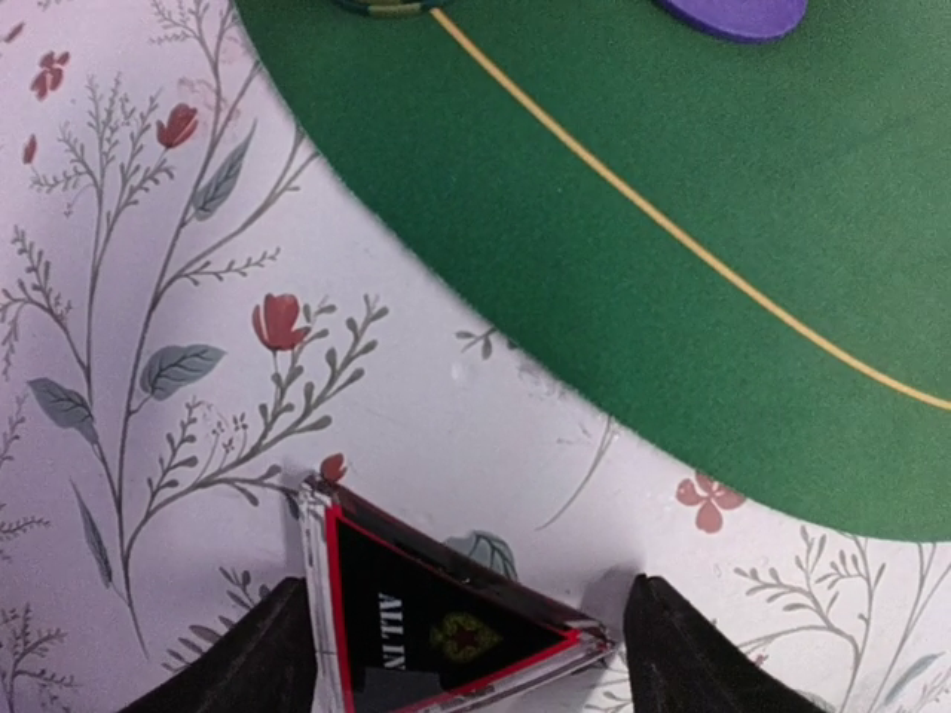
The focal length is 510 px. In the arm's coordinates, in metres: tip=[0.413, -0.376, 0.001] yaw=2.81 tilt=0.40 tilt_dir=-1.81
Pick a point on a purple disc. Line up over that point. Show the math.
Purple disc: at (740, 21)
Going straight down, the gripper lands at: (473, 605)
Offset right in the image ≈ 0.060 m
Offset up in the image ≈ 0.122 m
Image right, in the arm's axes = (cos(yaw), sin(yaw)) = (cos(2.81), sin(2.81)) = (-0.946, 0.326)
Image up, in the arm's axes = (-sin(yaw), cos(yaw)) = (-0.326, -0.946)
Move = offset right × image right + offset up × image up = 0.060 × (-0.946, 0.326) + 0.122 × (-0.326, -0.946) = (-0.097, -0.096) m
Goal = tip + move = (0.413, -0.376) + (-0.097, -0.096) = (0.316, -0.472) m
Length of the move = √((-0.097)² + (-0.096)²) = 0.136 m
Already lined up (within 0.02 m)? 0.136 ≥ 0.02, so no
